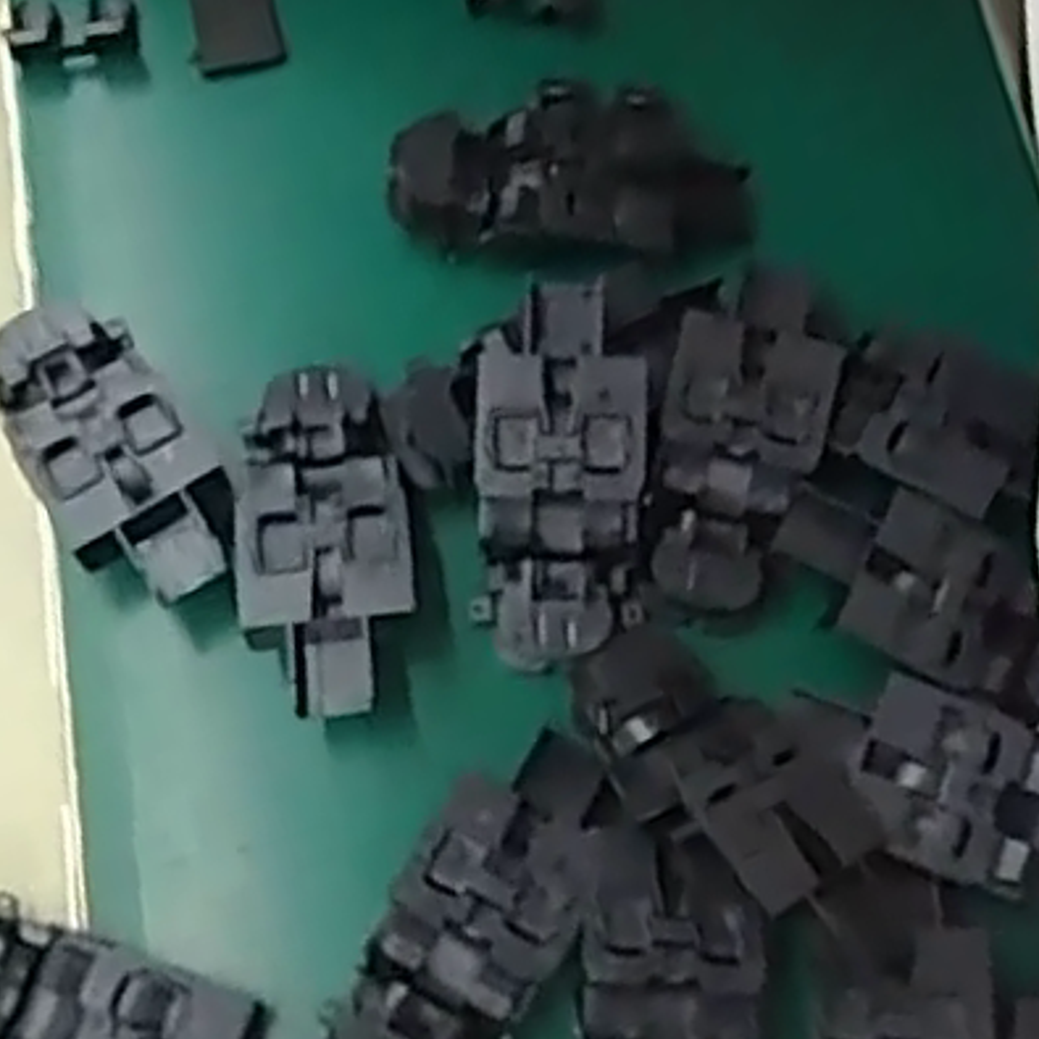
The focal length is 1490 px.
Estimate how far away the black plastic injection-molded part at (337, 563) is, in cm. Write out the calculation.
Opposite edges: (312, 365), (333, 720)
True span ≈ 9.3 cm
Span in pixels = √((333 - 312)² + (720 - 365)²) = 356 px
Depth = focal length · true span / span in pixels = 1490 · 9.3 / 356 = 38.9 cm
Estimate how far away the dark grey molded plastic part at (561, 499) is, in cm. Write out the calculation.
Opposite edges: (561, 281), (561, 665)
True span ≈ 10.1 cm
Span in pixels = 665 - 281 = 384 px
Depth = focal length · true span / span in pixels = 1490 · 10.1 / 384 = 39.2 cm
